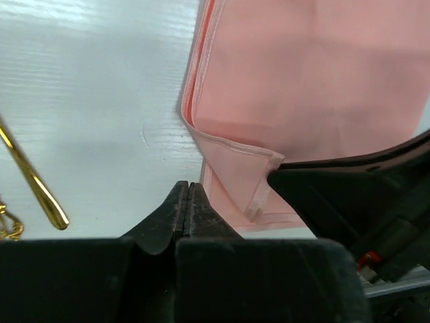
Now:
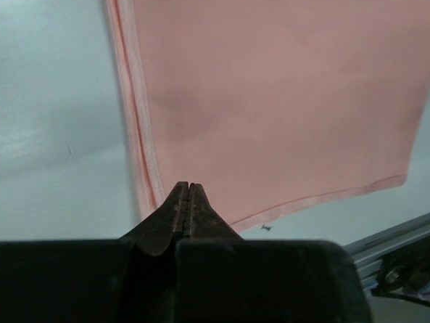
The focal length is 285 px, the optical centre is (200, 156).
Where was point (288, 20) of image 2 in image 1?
[320, 70]
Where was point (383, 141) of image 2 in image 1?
hidden
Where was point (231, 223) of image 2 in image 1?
[241, 226]
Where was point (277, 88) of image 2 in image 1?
[302, 119]
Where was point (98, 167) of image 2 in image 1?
[157, 144]
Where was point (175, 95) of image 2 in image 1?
[230, 103]
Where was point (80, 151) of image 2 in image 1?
[149, 127]
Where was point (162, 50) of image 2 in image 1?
[232, 67]
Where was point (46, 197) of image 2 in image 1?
[110, 158]
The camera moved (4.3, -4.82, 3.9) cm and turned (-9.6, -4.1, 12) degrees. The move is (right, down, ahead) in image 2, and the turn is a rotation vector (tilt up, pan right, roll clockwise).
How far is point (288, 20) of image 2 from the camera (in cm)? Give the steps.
Same point in image 1: (320, 70)
Lens distortion: small
Without the rotation = (320, 70) rotated by (9.6, 4.1, -12) degrees = (327, -18)
Shift in x = 327 - 288 = 39 px
Pixels from centre = 327 - 200 = 127 px
Depth = (focal length * move right - pixels from centre * move ahead) / shift = (285 * 4.3 - 127 * 3.9) / 39 = (1225.5 - 495.3) / 39 = 730.2 / 39 = 18.7 cm
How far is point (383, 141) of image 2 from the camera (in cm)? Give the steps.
Same point in image 1: hidden, so can't triangulate
Depth: about 27.1 cm
